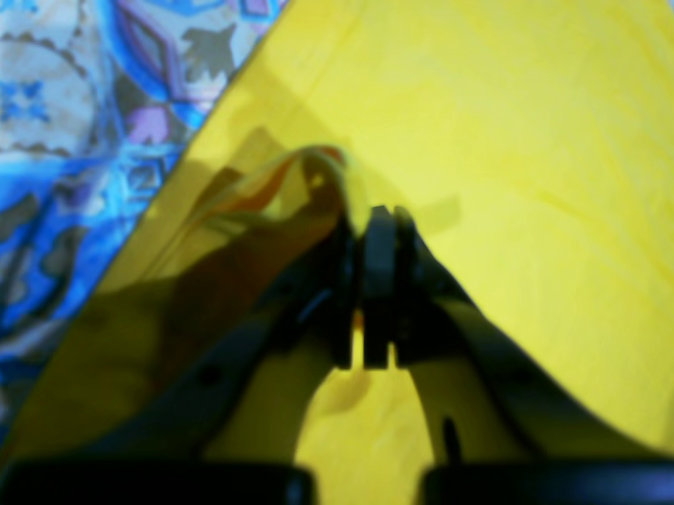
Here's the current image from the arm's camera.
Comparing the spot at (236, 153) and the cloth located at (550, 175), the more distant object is the cloth located at (550, 175).
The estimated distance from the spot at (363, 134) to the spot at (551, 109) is 12.7cm.
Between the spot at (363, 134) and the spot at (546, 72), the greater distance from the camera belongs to the spot at (546, 72).
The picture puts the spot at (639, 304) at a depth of 24.9cm.
